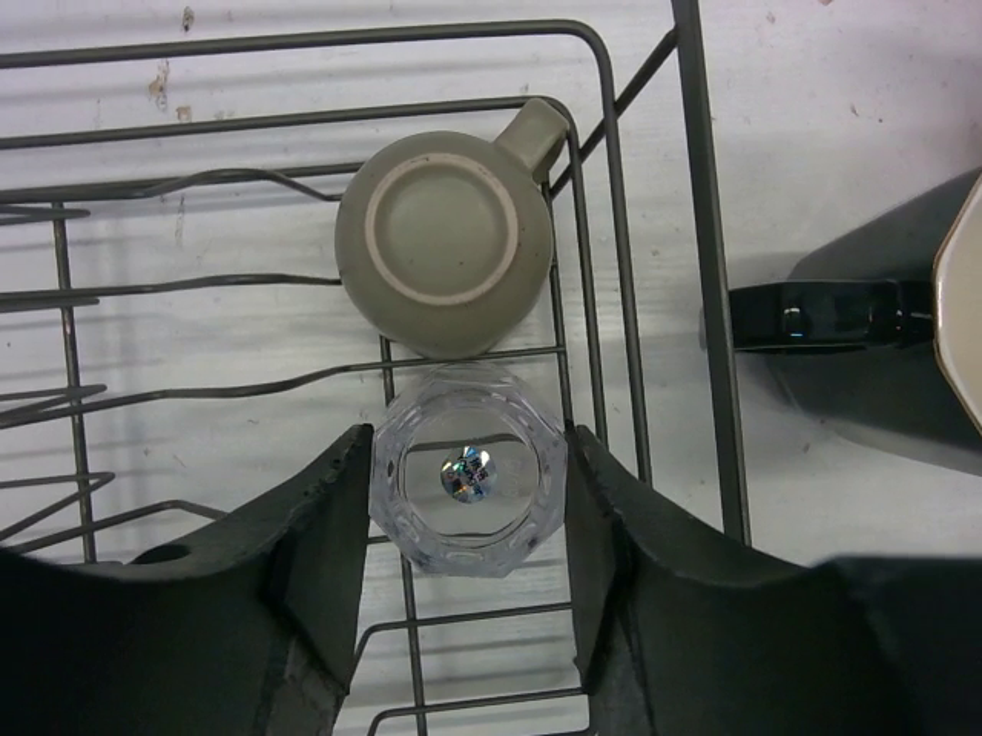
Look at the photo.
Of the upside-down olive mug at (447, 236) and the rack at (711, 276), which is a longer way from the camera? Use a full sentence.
Of the two, the upside-down olive mug at (447, 236) and the rack at (711, 276), the farther is the upside-down olive mug.
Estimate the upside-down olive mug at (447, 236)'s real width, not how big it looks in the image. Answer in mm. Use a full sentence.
The real width of the upside-down olive mug at (447, 236) is roughly 58 mm.
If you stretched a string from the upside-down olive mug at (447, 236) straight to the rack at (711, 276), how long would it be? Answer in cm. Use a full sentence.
The upside-down olive mug at (447, 236) and the rack at (711, 276) sit about 6.7 cm from each other.
